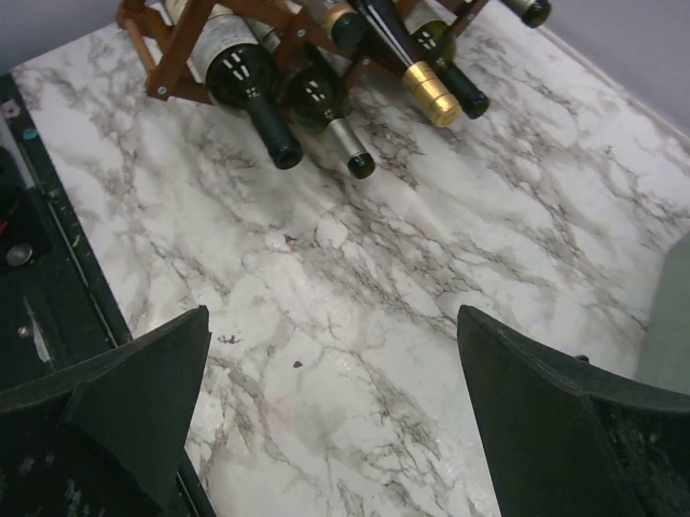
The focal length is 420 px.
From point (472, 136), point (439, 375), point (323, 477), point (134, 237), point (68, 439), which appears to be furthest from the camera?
point (472, 136)

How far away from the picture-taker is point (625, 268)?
481 millimetres

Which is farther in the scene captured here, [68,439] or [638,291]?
[638,291]

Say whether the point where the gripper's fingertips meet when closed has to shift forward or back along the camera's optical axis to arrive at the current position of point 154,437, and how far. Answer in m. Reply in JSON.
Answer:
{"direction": "back", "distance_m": 0.042}

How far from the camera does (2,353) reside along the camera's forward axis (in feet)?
1.539

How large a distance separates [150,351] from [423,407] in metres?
0.371

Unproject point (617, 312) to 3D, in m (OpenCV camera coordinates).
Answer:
(0.296, 0.057, 0.461)

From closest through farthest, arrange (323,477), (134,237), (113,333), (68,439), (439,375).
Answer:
(68,439) < (323,477) < (439,375) < (113,333) < (134,237)

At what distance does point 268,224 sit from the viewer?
0.525 m

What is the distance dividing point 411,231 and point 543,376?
43.6 cm

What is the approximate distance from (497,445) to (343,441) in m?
0.343

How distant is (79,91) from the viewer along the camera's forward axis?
63.4 cm

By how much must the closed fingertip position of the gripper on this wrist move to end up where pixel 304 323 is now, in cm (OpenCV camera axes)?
(-4.3, 5.0, 32.3)

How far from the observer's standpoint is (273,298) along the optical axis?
486mm

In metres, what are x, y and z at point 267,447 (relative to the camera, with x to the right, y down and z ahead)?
(-0.081, 0.187, 0.423)

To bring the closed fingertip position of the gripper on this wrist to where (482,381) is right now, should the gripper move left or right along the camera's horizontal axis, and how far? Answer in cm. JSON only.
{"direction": "right", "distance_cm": 4.4}

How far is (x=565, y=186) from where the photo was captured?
0.528m

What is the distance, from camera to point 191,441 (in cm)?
42.9

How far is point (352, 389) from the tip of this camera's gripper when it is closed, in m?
0.315

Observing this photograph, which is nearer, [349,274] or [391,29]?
[391,29]

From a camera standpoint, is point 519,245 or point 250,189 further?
point 250,189

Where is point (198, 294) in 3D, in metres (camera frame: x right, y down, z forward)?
(-0.174, 0.038, 0.492)

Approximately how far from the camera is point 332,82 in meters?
0.481

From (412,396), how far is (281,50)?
0.389 meters

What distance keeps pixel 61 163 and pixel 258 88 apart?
0.363 meters

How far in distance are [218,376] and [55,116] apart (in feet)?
1.557

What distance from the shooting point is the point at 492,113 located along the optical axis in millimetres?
580
